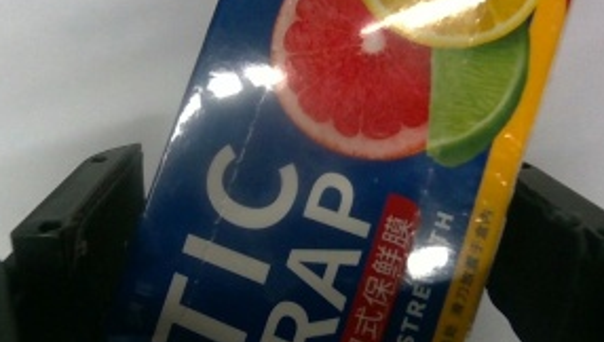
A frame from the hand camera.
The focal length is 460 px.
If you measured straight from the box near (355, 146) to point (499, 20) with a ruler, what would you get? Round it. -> It's about 3 centimetres.
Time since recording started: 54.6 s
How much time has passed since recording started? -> 54.6 s
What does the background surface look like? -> It is a plain, whitish surface.
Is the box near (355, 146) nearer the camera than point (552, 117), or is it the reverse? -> The box near (355, 146) is closer to the camera.
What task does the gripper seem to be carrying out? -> Grasping a box of plastic wrap
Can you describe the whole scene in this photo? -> A glossy dark blue package with a yellow-orange edge sits at an angle between two black gripper fingers. It is printed with citrus slices, large white letters and some Chinese characters. Behind it is a plain, pale background.
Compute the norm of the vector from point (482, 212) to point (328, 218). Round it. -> Straight line: 2 centimetres.
